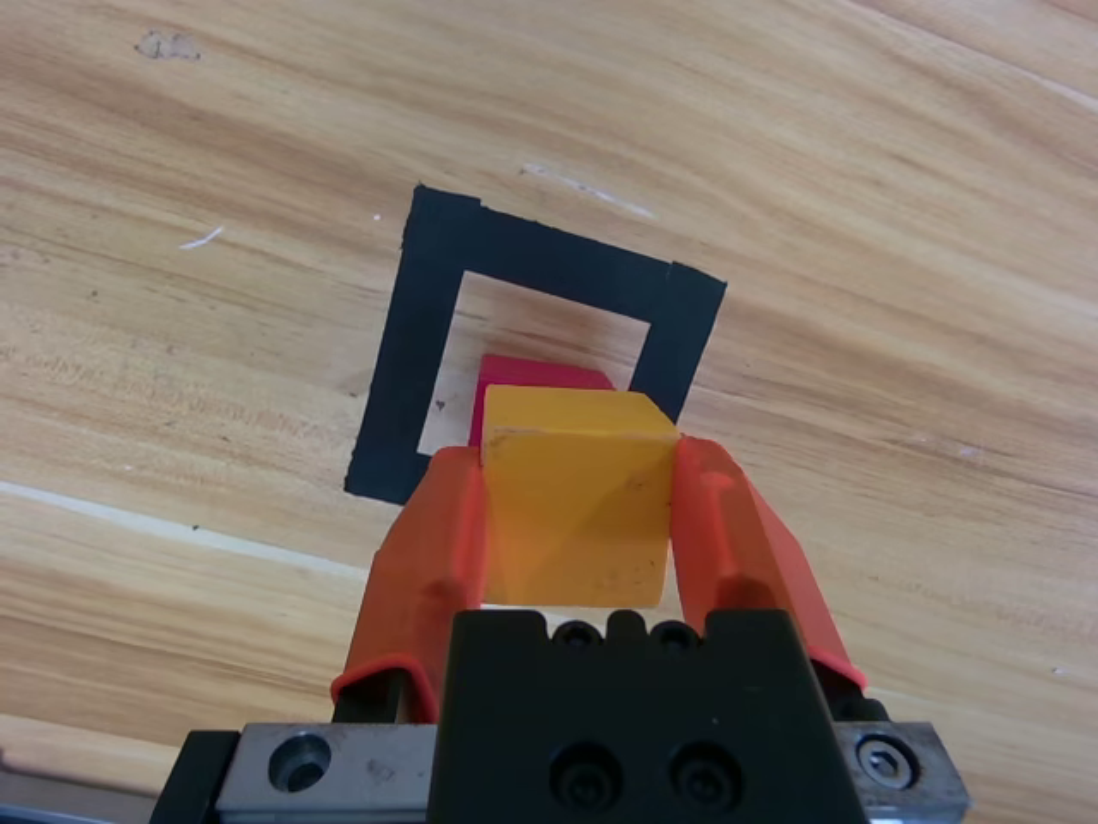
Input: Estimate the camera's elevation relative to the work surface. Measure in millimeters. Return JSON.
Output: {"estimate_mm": 218}
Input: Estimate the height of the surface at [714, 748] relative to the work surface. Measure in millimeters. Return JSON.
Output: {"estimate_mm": 163}
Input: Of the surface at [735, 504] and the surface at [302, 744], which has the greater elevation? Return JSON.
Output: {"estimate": "surface at [302, 744]"}
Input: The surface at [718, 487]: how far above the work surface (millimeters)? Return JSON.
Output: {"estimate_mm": 107}
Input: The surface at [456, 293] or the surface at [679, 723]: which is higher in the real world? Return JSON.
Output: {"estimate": "surface at [679, 723]"}
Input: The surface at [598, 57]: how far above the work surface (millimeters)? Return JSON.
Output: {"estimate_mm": 0}
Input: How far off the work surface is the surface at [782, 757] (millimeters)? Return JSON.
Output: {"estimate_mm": 165}
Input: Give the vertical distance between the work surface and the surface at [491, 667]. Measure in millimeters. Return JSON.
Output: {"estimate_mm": 153}
